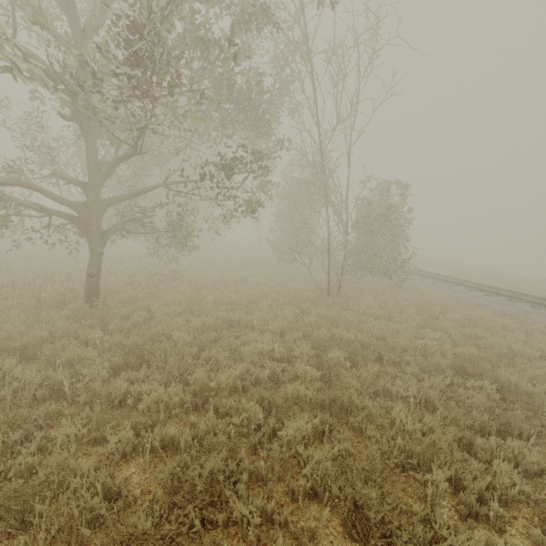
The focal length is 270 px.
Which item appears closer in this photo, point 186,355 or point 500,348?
point 186,355

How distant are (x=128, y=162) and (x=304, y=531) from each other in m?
13.2

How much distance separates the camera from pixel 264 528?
9.66ft

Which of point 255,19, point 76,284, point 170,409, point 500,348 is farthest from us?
point 76,284

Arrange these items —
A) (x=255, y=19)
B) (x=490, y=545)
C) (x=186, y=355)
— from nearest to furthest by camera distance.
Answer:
(x=490, y=545), (x=186, y=355), (x=255, y=19)

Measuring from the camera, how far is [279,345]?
687 cm

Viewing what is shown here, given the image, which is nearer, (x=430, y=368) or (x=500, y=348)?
(x=430, y=368)

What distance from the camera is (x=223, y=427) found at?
4.10 metres

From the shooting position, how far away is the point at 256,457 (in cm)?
398

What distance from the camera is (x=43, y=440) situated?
3709mm

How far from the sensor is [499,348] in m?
7.54

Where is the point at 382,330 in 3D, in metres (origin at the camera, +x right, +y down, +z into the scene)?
(3.28, 1.72, 8.16)

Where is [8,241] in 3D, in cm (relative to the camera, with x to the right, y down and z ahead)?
(-2001, -242, 2062)

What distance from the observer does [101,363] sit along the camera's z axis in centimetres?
546

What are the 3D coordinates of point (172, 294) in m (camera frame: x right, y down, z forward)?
(-3.58, 0.78, 9.74)

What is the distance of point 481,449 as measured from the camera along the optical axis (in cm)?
418

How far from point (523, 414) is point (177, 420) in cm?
606

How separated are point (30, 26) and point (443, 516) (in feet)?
30.3

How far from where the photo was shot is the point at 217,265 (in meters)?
17.9

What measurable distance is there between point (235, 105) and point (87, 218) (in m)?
5.56

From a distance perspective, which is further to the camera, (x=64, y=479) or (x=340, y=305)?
(x=340, y=305)

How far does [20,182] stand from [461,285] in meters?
19.0

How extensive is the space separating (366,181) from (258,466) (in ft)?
36.7
